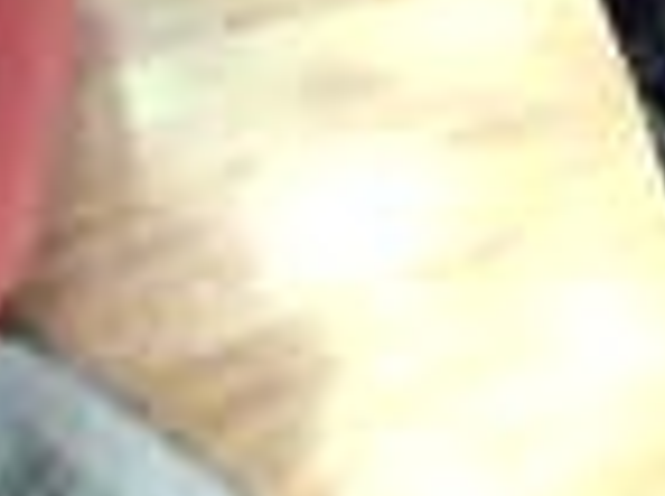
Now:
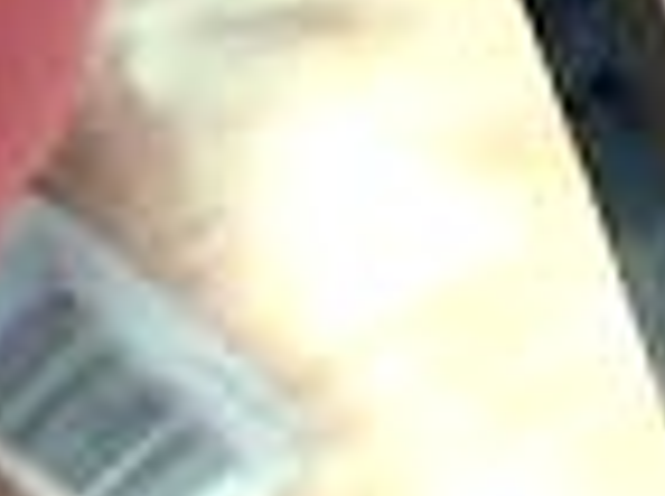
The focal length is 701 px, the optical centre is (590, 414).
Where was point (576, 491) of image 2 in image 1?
out of view
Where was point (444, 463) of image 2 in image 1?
out of view
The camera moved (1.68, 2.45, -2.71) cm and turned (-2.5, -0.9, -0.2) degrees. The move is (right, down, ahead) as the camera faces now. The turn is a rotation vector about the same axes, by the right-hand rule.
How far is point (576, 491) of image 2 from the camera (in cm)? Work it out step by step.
Match in image 1: out of view, so can't triangulate
Depth by eye ≈ 11.3 cm
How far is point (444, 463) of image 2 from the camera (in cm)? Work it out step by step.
Match in image 1: out of view, so can't triangulate
Depth by eye ≈ 10.3 cm
